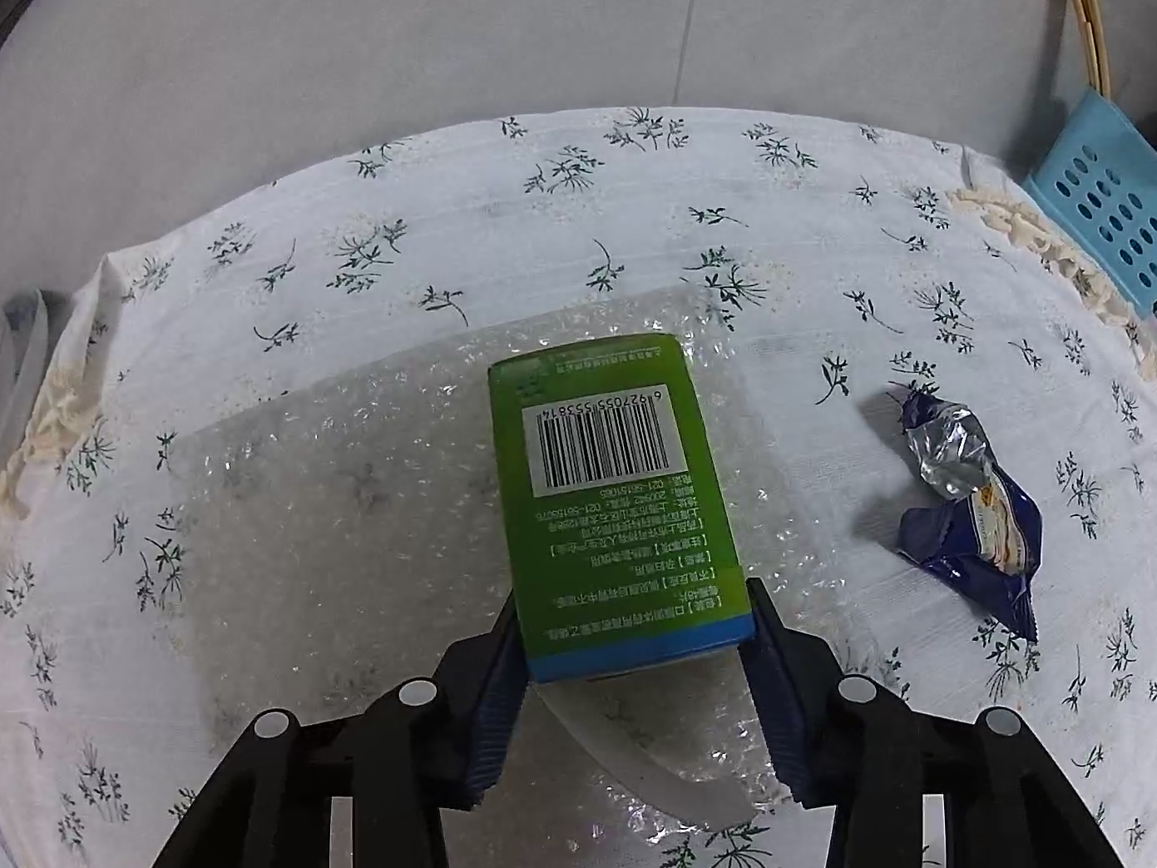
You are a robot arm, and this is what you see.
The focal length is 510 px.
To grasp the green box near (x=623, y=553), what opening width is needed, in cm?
4.5 cm
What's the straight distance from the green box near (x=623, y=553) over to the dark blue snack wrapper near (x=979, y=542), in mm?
115 mm
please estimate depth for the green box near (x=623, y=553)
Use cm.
10.3 cm
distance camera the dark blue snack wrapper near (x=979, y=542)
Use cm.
13.4 cm
